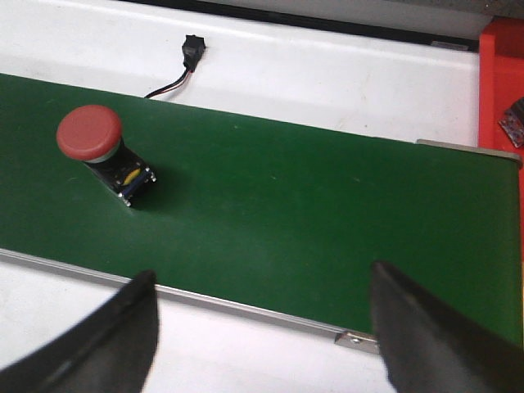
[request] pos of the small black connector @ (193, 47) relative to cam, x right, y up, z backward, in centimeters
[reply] (-7.1, 15.2, -43.8)
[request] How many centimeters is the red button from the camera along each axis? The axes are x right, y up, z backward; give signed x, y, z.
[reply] (-9.5, 3.2, -22.9)
